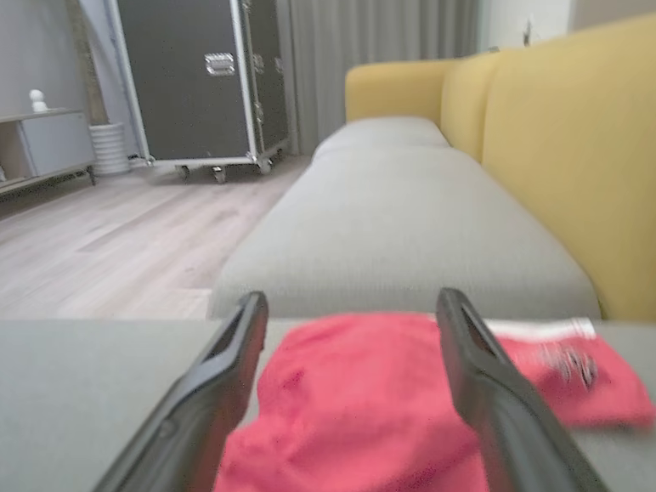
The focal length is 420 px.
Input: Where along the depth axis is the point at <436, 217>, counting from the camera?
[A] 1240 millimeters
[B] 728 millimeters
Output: B
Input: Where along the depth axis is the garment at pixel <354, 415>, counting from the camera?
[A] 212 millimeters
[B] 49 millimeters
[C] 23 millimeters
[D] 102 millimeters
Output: A
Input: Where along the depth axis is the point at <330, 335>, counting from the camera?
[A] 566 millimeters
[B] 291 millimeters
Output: B
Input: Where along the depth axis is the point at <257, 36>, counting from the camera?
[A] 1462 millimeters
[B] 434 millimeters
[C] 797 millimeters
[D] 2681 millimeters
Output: D
